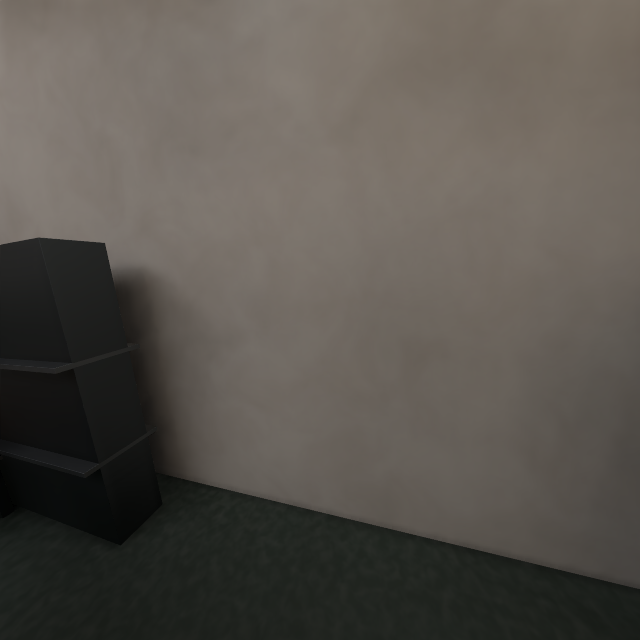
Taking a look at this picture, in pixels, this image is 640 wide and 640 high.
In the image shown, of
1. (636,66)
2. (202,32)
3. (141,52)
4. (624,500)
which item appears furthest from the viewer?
(141,52)

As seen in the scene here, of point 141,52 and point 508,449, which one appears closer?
point 508,449

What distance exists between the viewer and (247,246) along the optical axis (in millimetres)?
1185

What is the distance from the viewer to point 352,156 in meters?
0.971

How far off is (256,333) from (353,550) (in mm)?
1120

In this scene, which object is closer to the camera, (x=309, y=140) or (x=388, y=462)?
(x=309, y=140)

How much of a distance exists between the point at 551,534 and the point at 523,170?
1.411 meters

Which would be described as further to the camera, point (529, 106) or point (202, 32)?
point (202, 32)

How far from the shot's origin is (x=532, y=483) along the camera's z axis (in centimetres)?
100.7

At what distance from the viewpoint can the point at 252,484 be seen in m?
1.484

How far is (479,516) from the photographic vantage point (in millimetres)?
1101

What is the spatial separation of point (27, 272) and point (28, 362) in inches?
16.46

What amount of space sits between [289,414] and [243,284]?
0.705 m

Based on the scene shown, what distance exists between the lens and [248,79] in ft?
3.390

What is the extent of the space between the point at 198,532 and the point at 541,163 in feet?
7.089

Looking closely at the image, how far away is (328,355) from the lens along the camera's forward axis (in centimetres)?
116.9

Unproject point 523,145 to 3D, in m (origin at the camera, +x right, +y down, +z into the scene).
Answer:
(0.660, -0.566, 0.812)

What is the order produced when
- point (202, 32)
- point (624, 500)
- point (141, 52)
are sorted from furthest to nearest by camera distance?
point (141, 52) → point (202, 32) → point (624, 500)

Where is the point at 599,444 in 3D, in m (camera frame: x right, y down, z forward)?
(1.017, 0.453, 0.911)

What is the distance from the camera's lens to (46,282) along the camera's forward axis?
1.031 metres

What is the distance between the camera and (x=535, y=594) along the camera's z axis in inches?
38.26

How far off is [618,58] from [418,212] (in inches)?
24.82

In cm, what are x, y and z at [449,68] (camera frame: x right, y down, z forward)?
(42.9, -83.4, 83.0)
